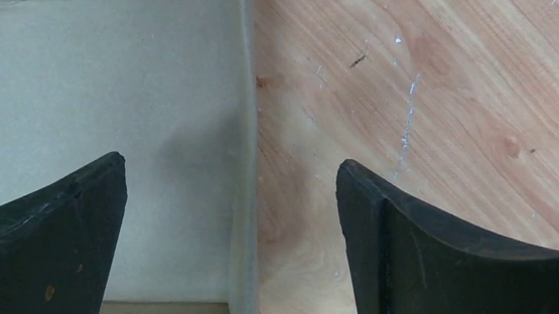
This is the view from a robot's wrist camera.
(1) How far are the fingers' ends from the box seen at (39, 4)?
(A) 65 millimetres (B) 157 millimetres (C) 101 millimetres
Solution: (C) 101 millimetres
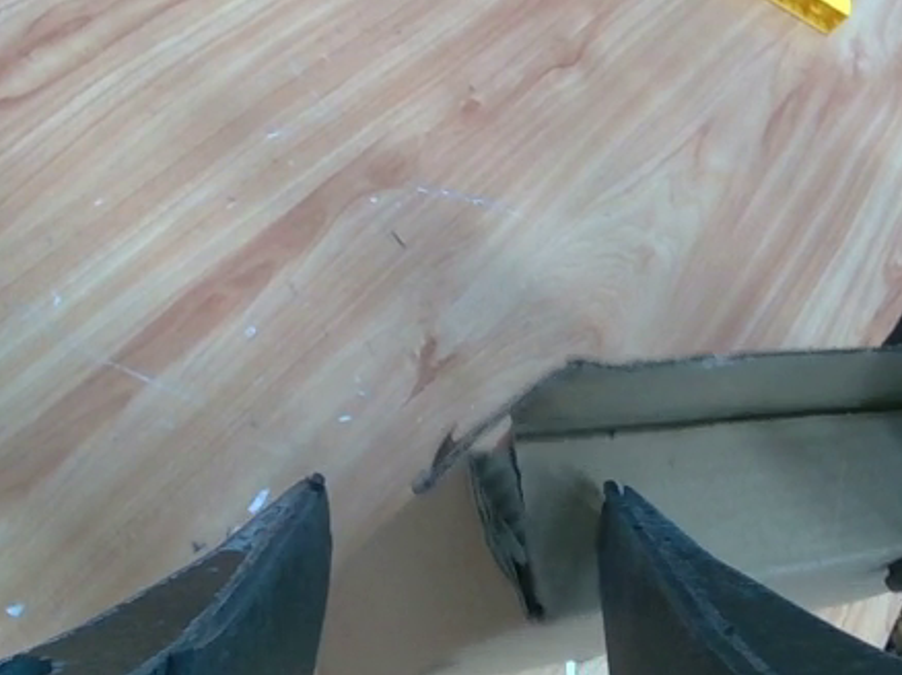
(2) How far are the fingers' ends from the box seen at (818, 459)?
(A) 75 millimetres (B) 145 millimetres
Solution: (A) 75 millimetres
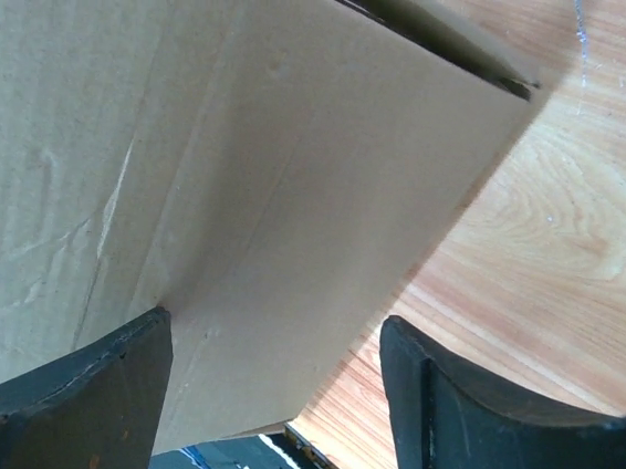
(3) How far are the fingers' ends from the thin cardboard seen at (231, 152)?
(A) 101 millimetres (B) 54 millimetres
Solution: (B) 54 millimetres
